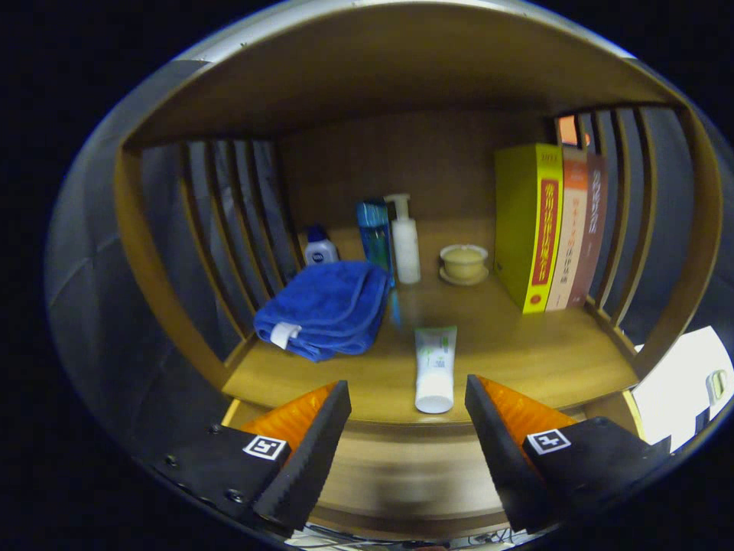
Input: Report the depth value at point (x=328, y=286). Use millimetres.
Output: 378 millimetres
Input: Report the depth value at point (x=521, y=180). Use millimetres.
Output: 279 millimetres
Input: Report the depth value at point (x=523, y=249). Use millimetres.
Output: 316 millimetres
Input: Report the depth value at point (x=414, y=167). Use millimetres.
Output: 421 millimetres
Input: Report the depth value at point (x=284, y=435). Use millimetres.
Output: 81 millimetres
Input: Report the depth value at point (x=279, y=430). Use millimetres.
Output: 85 millimetres
